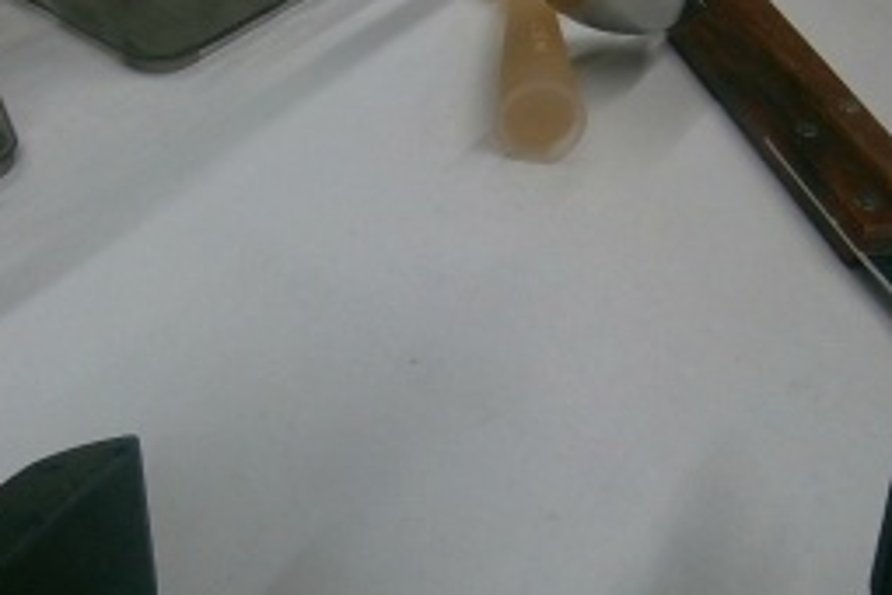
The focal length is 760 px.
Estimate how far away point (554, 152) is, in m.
0.18
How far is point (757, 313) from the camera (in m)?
0.16
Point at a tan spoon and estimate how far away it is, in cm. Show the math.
Position in the image: (540, 106)
Edge pixels: (501, 77), (575, 77)
Size in pixels = 575 − 501 = 74 px
True size ≈ 1.7 cm
Distance from the camera = focal length × true size ÷ size in pixels = 760 × 1.7 ÷ 74 = 17.5 cm
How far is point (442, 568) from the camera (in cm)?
12.3
